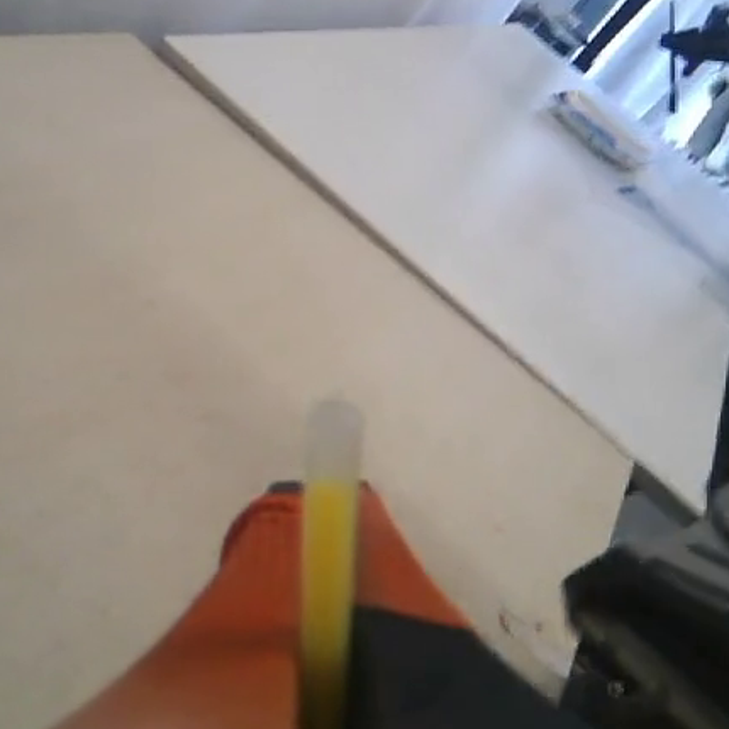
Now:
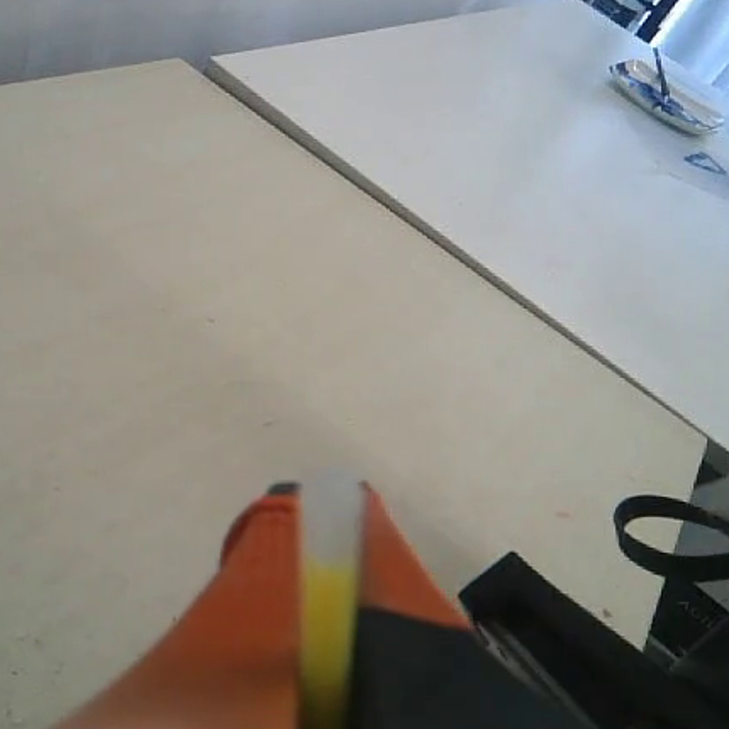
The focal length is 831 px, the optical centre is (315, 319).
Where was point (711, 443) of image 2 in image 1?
[636, 466]
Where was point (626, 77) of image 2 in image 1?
[566, 106]
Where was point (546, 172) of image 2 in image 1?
[490, 188]
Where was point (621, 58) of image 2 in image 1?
[562, 88]
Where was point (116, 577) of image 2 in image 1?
[40, 569]
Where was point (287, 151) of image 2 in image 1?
[238, 141]
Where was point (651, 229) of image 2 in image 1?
[585, 254]
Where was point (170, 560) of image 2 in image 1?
[100, 554]
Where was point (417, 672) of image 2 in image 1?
on the gripper
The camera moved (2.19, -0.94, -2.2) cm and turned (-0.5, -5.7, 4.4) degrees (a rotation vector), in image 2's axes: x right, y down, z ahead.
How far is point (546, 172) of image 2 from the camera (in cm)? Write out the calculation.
In image 1: (490, 188)
Lens distortion: small
With the camera's turn undone = (490, 188) rotated by (0.5, 5.7, -4.4) degrees = (567, 160)
Parallax in x = 567 − 546 = 21 px
Pixels from centre = 567 − 315 = 252 px
Depth = (focal length × move right − pixels from centre × move ahead) / parallax = (831 × 2.19 − 252 × (-2.2)) / 21 = (1819.89 − (-554.4)) / 21 = 2374.29 / 21 = 113.1 cm
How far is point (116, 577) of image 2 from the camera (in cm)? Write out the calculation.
In image 1: (40, 569)
Lens distortion: small
With the camera's turn undone = (40, 569) rotated by (0.5, 5.7, -4.4) degrees = (149, 571)
Parallax in x = 149 − 116 = 33 px
Pixels from centre = 149 − 315 = -166 px
Depth = (focal length × move right − pixels from centre × move ahead) / parallax = (831 × 2.19 − (-166) × (-2.2)) / 33 = (1819.89 − 365.2) / 33 = 1454.69 / 33 = 44.1 cm
